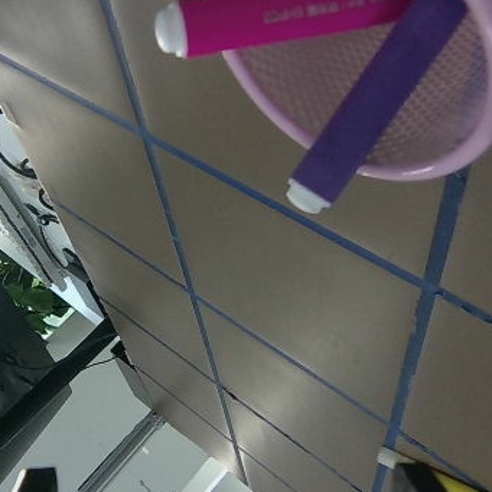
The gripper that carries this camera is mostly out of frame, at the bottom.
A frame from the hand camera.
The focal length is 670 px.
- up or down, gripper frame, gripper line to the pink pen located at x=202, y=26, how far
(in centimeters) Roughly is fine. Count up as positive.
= +12
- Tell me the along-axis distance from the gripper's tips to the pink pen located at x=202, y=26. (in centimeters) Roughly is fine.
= 4
